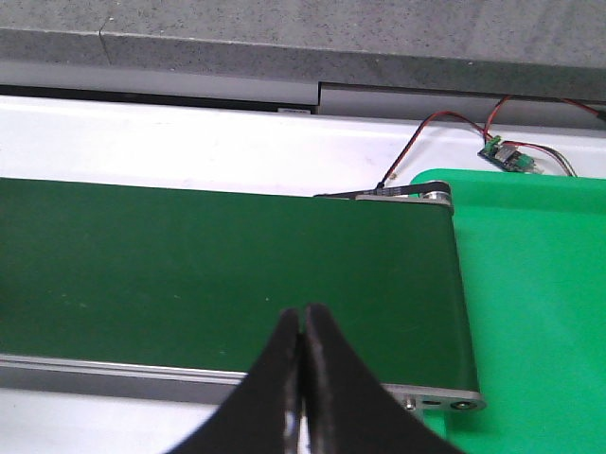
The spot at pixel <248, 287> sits 32.9 cm from the camera.
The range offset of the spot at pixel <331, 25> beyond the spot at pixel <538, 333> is 11.8 cm.
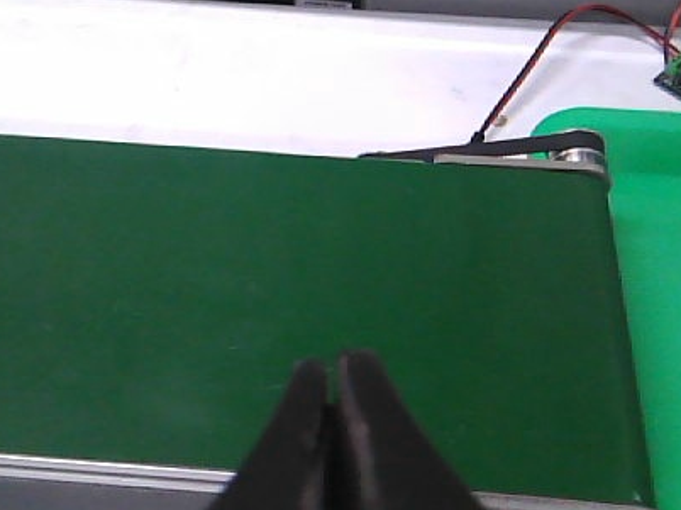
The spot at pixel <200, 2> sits 53.3 cm from the camera.
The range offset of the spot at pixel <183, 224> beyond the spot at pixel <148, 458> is 5.5 cm.
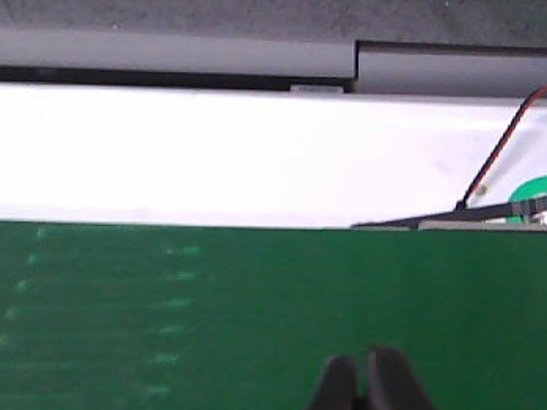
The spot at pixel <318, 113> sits 53.7 cm from the camera.
